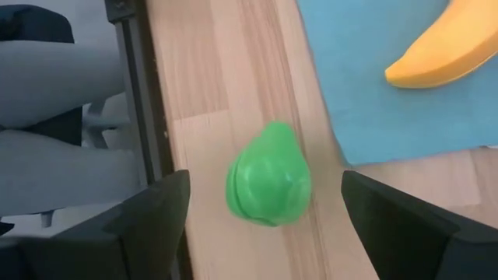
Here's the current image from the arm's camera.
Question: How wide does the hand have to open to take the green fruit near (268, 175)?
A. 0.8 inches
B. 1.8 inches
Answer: B

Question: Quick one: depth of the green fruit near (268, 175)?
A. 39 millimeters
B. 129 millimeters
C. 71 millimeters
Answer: B

